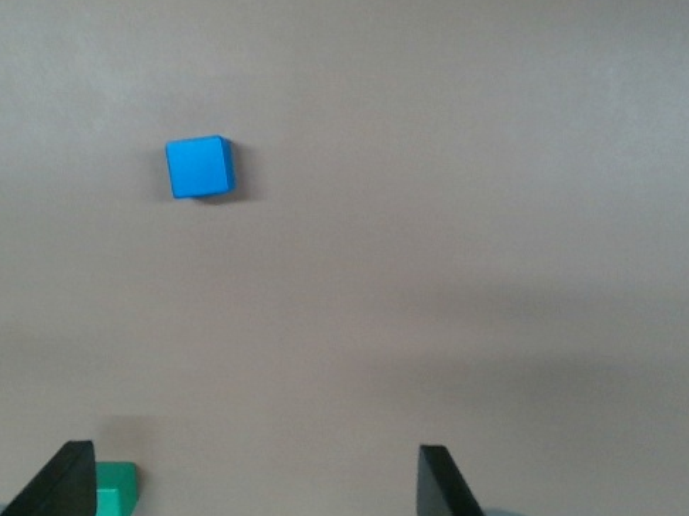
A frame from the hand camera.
- Can you tell me the distance from the gripper's fingers to the blue block at x=202, y=170? I need it in centimeters.
- approx. 35 cm
